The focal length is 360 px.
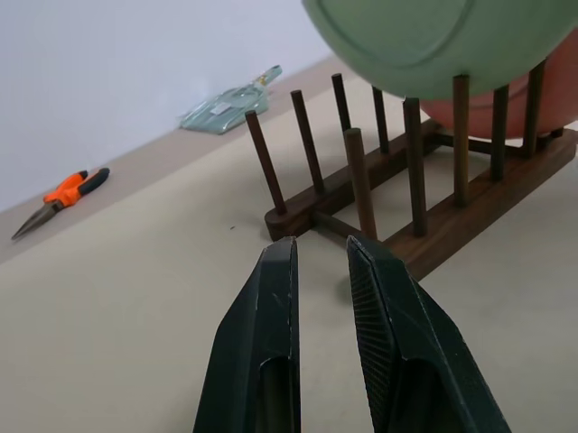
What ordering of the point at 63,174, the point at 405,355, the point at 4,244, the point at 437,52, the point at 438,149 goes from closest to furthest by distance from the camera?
the point at 405,355 → the point at 437,52 → the point at 438,149 → the point at 4,244 → the point at 63,174

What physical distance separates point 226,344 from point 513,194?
0.23 m

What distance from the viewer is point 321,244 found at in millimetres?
252

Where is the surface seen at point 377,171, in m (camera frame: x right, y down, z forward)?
(0.073, -0.038, 0.293)

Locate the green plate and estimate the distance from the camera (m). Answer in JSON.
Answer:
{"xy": [424, 37], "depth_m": 0.185}

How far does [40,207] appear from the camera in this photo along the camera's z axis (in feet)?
1.62

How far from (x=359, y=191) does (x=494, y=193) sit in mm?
107

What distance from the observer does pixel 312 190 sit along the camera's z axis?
0.924 feet

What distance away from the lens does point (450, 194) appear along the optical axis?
258mm

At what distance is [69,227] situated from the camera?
40.4 cm

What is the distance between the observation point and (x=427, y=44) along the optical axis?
0.19 m

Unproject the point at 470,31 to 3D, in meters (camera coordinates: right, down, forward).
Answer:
(0.085, -0.089, 0.166)

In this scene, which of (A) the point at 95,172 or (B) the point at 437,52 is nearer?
(B) the point at 437,52

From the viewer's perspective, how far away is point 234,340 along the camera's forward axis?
0.06 metres

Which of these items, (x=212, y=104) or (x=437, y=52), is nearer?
(x=437, y=52)

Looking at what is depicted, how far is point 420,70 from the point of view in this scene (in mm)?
201

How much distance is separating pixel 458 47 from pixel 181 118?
1.855 ft

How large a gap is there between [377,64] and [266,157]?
0.302 feet
